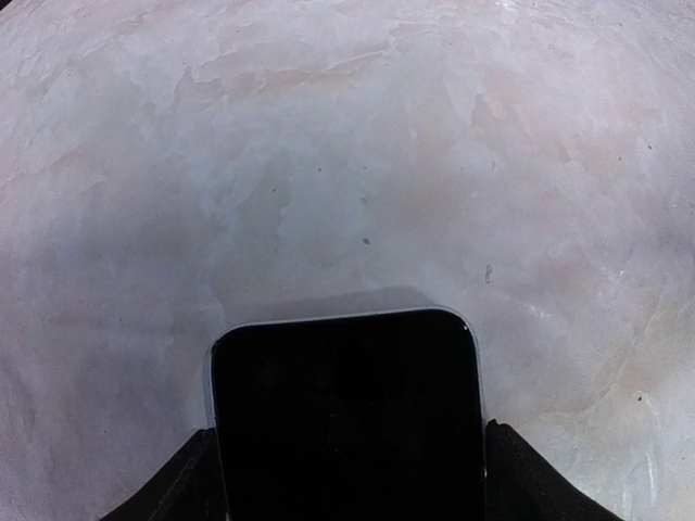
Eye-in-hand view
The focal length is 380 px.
Could you estimate how far point <424, 223> is from the camera? Give it in centimetres. No need to be exact. Just the number.
11
Depth of point <169, 30> from the viewer? Give it in centimetres. No need to be exact. Just the number.
13
please estimate depth for point <332, 132>
Give it in centimetres. No need to be exact. Just the number.
12
Determine whether point <256, 241> is located at a distance greater than 20 cm from the camera. Return a boolean.
False
Tell me the distance from the camera to point <479, 284>. Give it in centimetres. No need to be exact. Just the number.
11
Estimate how far from the lens point <472, 364> is. Give it in centimetres. No need to be exact. Just the number.
10
Estimate depth: point <357, 27>. Give it in centimetres. No need to be exact. Just the number.
13
